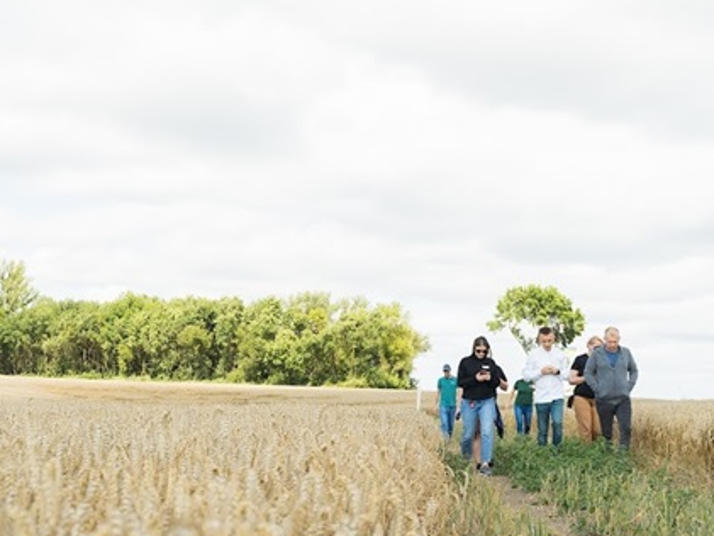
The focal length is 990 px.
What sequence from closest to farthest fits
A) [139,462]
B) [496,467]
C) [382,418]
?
[139,462], [382,418], [496,467]

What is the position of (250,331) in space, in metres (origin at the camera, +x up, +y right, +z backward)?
(-5.18, -8.60, -78.82)

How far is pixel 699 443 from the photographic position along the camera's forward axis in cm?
1671

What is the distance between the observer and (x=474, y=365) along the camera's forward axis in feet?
51.6

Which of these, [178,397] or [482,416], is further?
[178,397]

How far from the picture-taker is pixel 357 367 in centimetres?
7831

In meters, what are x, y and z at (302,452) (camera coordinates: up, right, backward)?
(-1.07, -0.31, -5.65)

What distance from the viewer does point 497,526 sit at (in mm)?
8899

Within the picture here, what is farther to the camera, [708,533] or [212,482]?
[708,533]

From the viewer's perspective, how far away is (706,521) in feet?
31.8

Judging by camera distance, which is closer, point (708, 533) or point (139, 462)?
point (139, 462)

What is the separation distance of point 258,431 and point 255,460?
3.26 metres

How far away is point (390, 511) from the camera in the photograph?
184 inches

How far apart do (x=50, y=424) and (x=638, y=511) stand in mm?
6099

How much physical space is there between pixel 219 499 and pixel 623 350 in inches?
611

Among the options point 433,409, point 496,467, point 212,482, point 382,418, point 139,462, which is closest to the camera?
point 212,482

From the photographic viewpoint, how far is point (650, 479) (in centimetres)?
1409

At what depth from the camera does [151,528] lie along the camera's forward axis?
247cm

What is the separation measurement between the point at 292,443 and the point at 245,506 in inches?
137

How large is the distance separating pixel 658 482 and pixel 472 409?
3.56 metres

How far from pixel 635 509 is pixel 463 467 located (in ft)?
21.5

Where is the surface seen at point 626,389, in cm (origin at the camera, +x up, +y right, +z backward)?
(-219, 482, -1770)

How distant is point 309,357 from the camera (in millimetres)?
77620
